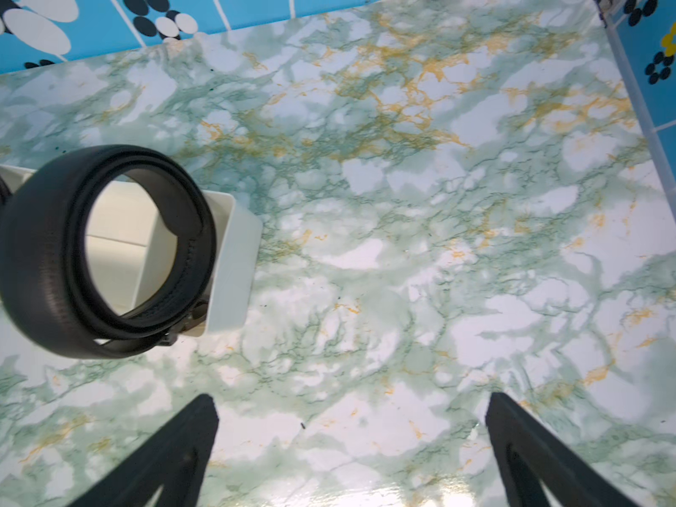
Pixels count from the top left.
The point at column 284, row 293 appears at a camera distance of 0.303 meters.
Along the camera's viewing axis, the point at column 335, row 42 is 0.362 meters out.
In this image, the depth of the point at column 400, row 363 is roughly 0.280 meters.
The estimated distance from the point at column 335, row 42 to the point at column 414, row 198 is 0.222 meters.
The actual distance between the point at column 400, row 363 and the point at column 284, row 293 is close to 0.134 meters.
